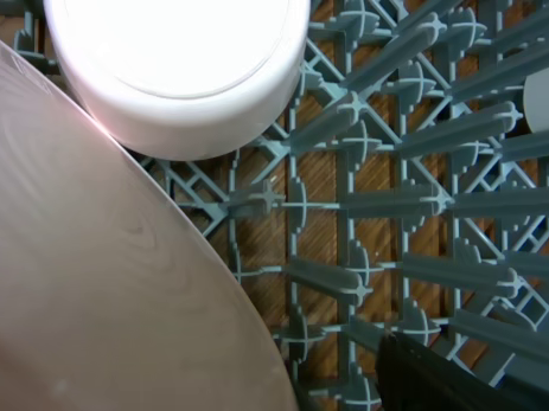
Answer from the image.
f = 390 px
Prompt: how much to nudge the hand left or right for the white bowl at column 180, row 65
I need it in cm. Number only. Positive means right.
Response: -1.7

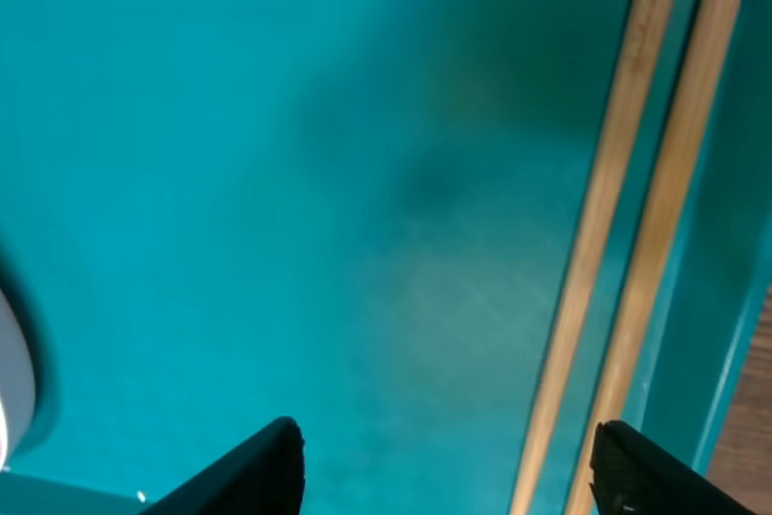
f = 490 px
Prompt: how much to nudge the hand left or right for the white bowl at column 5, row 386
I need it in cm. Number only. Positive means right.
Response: -15.4

